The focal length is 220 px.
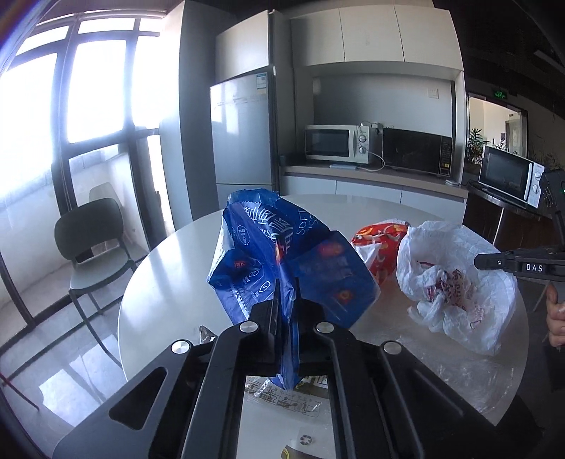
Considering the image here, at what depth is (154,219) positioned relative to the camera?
174.2 centimetres

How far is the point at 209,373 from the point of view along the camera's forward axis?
5.3 centimetres

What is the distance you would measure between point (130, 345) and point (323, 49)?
1646 mm

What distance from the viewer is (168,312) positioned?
9.76 inches

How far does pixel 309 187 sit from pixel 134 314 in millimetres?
1204

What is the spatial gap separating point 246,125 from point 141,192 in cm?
111.5

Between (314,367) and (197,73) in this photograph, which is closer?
(314,367)

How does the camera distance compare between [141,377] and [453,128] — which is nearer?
[141,377]

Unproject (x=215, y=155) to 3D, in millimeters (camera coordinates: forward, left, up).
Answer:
(1434, 502, 561)

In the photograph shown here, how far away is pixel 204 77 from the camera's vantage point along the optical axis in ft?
4.200

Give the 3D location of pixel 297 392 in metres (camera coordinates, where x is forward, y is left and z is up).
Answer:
(0.154, -0.011, -0.141)

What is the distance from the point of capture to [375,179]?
42.22 inches

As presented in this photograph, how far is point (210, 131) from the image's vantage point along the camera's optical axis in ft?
4.887

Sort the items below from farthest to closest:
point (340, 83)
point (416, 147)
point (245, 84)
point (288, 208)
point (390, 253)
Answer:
point (340, 83) > point (245, 84) > point (416, 147) > point (390, 253) > point (288, 208)

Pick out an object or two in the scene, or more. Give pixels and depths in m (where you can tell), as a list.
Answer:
- green chair (95, 247)
- round white table (170, 254): 0.393 m
- crumpled blue plastic bag (283, 261): 0.121 m

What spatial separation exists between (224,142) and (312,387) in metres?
1.496

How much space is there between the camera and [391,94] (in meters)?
1.198

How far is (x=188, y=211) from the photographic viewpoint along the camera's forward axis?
5.360 feet
